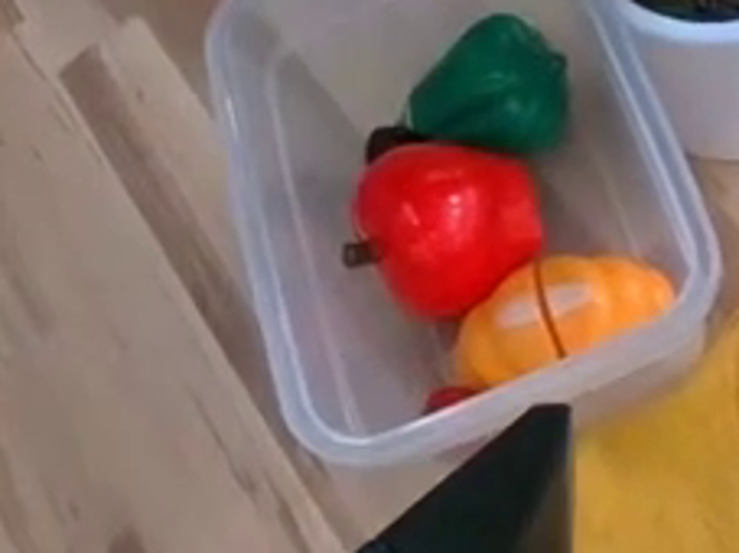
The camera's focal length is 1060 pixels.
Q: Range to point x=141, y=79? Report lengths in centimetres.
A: 48.1 centimetres.
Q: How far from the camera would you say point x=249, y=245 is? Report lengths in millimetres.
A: 313 millimetres.
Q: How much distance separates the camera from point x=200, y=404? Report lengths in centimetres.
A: 40.5 centimetres.
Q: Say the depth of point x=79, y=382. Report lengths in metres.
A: 0.430 metres.
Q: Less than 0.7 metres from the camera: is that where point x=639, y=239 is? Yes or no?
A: Yes.
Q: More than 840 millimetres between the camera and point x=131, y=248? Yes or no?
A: No.
